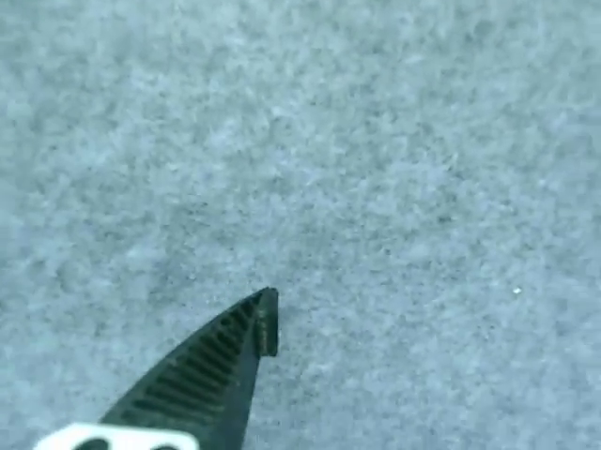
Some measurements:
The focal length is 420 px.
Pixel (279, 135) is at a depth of 12.5 centimeters.
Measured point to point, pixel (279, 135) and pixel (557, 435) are 13.6 centimeters apart.
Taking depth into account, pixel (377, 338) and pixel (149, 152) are 9.0 centimeters apart.
